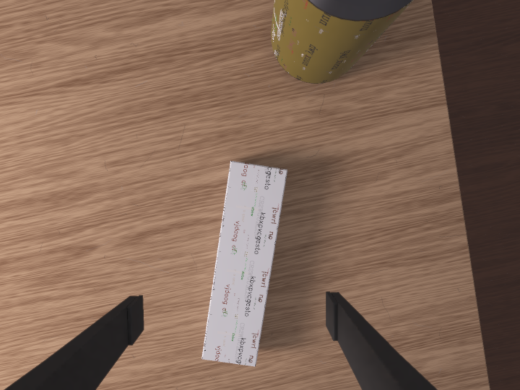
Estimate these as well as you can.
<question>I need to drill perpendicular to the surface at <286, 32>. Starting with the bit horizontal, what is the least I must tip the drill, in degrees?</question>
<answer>0</answer>
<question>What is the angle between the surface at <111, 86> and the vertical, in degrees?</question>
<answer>90</answer>
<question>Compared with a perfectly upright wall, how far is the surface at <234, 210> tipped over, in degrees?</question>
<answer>90</answer>
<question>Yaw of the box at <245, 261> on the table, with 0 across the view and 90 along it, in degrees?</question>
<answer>81</answer>
